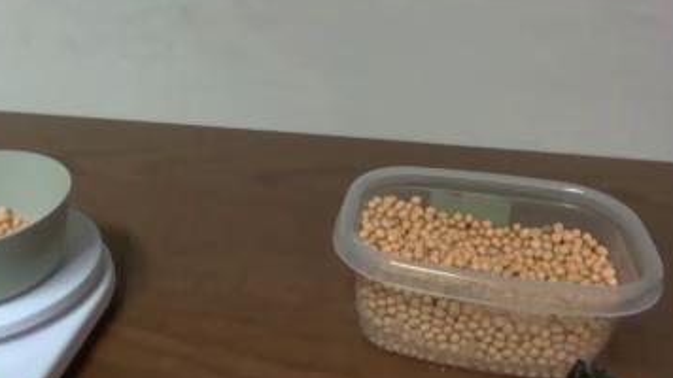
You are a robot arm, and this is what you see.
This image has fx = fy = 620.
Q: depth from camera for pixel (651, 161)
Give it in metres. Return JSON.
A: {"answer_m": 0.624}
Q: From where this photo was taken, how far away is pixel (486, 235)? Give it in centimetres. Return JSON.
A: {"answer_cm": 37.7}
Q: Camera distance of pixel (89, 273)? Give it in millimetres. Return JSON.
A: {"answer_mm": 342}
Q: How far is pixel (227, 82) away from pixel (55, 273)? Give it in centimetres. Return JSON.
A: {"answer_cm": 33.3}
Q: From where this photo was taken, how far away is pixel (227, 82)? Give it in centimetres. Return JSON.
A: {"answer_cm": 62.2}
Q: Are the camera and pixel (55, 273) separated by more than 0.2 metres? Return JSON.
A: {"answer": true}
